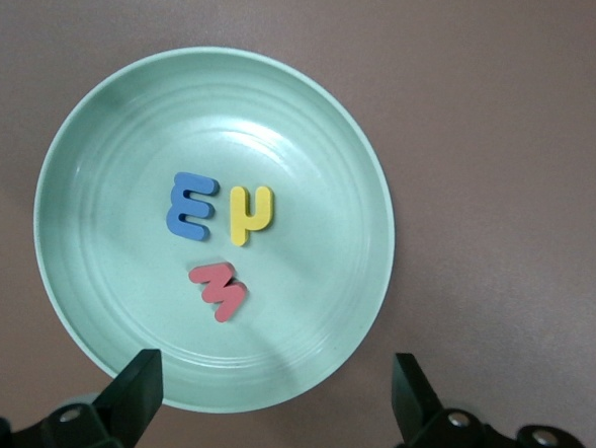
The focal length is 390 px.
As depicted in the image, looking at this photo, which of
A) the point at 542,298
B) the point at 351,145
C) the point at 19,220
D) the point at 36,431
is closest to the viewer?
the point at 36,431

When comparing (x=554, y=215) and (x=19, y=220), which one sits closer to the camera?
(x=554, y=215)

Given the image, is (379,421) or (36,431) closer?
(36,431)

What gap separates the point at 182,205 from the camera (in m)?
0.23

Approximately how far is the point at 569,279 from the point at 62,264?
297 millimetres

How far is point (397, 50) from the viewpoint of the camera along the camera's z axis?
0.717ft

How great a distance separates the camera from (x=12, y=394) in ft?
0.87

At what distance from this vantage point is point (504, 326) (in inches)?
9.12

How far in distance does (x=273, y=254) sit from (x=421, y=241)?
8.7 centimetres

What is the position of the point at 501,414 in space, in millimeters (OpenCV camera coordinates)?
(125, 117, 238)

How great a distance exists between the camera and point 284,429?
25.2 centimetres

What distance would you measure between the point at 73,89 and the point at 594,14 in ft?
0.98

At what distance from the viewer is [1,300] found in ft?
0.85

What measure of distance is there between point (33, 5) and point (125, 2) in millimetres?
56

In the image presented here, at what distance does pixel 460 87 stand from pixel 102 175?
21.4 centimetres

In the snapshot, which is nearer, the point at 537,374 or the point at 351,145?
the point at 351,145

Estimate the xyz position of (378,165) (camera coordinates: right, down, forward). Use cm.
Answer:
(4.1, -2.9, 19.8)

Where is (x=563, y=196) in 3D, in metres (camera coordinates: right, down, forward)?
(0.151, -0.016, 0.220)

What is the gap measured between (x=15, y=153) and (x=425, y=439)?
0.899 feet

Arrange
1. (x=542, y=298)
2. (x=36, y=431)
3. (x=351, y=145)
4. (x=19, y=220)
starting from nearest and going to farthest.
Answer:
(x=36, y=431) < (x=351, y=145) < (x=542, y=298) < (x=19, y=220)

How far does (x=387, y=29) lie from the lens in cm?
21.8

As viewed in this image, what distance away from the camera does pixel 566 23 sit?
0.21 metres

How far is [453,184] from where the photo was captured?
0.736ft
